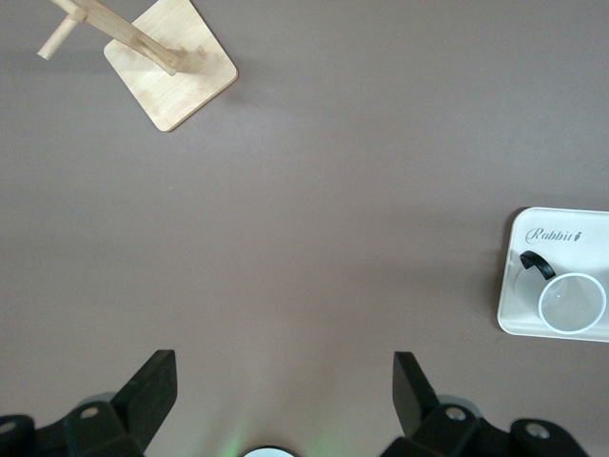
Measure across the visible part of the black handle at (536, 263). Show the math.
Physical span ≈ 5.7 cm
Opposite edges: (520, 255), (554, 273)
Apparent span = sqrt((554 - 520)^2 + (273 - 255)^2) = 38 px
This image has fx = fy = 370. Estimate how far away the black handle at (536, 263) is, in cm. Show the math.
Distance from the camera = focal length * physical span / apparent span = 370 * 5.7 / 38 = 55.5 cm
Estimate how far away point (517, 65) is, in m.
0.56
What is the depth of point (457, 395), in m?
0.66
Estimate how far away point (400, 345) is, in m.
0.65
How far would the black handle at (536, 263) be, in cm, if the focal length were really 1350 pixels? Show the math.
Distance from the camera = focal length * physical span / apparent span = 1350 * 5.7 / 38 = 202.5 cm
